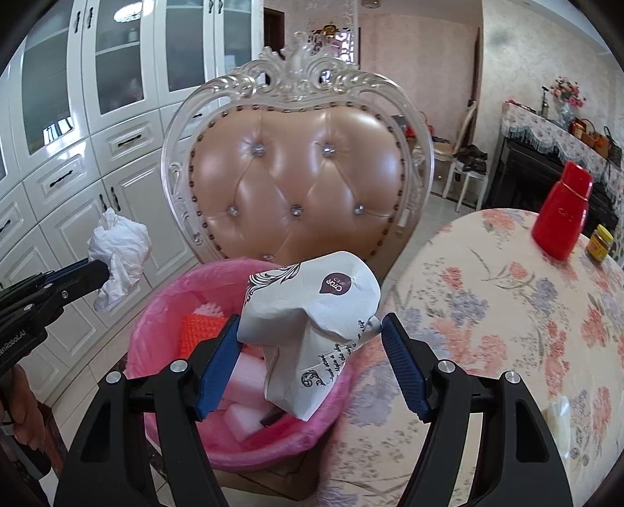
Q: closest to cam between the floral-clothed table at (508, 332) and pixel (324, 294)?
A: Going with pixel (324, 294).
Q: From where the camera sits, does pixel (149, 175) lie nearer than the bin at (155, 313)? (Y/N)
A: N
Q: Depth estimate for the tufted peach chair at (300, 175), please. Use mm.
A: It's 410 mm away.
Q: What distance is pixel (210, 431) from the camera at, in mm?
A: That's 270 mm.
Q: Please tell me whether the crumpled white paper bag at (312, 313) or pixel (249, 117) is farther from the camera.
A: Pixel (249, 117), I'd say.
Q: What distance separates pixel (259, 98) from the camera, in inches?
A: It's roughly 15.1 in from the lens.
